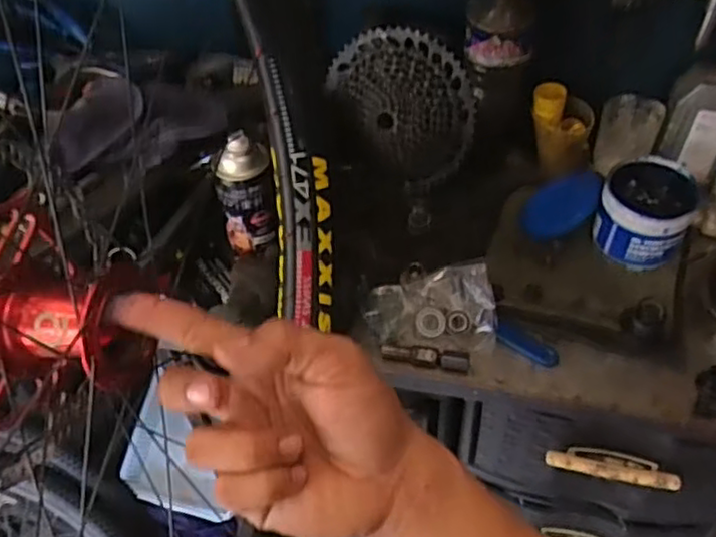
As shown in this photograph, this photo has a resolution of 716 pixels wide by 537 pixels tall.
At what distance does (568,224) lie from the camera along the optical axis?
2.625ft

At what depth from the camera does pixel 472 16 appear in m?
0.778

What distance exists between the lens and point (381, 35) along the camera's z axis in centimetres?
83.3

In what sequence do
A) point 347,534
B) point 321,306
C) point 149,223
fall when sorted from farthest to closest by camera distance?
point 149,223 > point 321,306 > point 347,534

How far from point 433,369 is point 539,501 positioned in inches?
12.04

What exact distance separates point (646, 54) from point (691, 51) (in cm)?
5.2

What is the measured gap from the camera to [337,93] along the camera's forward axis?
34.75 inches

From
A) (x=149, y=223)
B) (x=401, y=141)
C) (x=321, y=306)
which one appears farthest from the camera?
(x=401, y=141)

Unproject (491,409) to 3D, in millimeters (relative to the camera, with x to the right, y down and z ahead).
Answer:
(153, 161, 778)

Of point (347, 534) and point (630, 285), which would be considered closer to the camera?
point (347, 534)

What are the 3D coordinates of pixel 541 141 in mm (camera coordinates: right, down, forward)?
(238, -165, 885)

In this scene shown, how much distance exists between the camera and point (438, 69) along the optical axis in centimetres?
82.3

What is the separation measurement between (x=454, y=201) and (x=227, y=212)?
299 millimetres

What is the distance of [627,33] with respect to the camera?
777 millimetres

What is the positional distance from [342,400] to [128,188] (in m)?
0.548

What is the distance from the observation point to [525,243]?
815 mm

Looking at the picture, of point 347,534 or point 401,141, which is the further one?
point 401,141

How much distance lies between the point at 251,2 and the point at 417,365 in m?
0.393

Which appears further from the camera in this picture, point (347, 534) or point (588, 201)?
point (588, 201)

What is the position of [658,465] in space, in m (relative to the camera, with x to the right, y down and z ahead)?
(0.327, 0.215, 0.742)

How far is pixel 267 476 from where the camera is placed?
315 millimetres

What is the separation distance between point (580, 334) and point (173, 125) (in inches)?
20.81

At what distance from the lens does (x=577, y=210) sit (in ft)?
2.657
